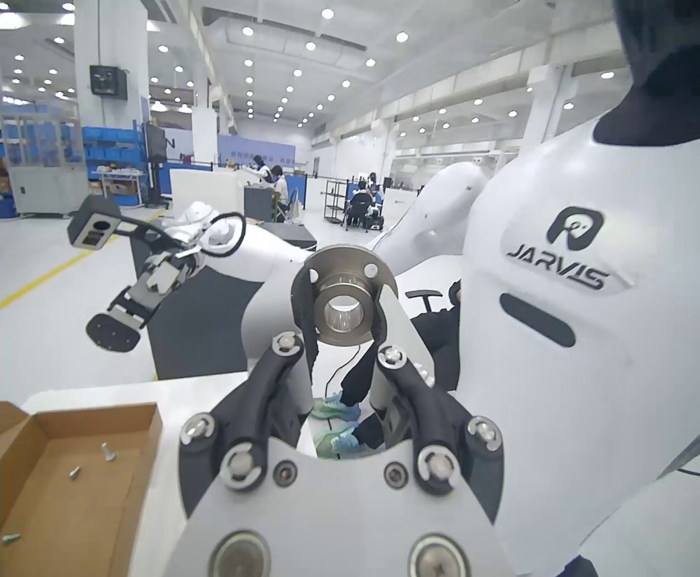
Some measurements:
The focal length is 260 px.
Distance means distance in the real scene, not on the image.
Query: how far between the point at (x=354, y=168) and the point at (x=318, y=17)
A rough figure will do.
Result: 2.9 m
Query: Can you estimate how far the point at (x=191, y=128) is from the point at (x=563, y=54)? A rough figure will do.
Result: 7.4 m
Query: Can you tell how far the point at (x=89, y=180) is from the camera? A rough figure will do.
Result: 4.8 m
Query: camera to the point at (x=318, y=17) distance pls
A rough figure will do.
Result: 4.2 m
Query: Compare the point at (x=563, y=54) with the point at (x=354, y=168): which one is closer to the camera?
Result: the point at (x=563, y=54)
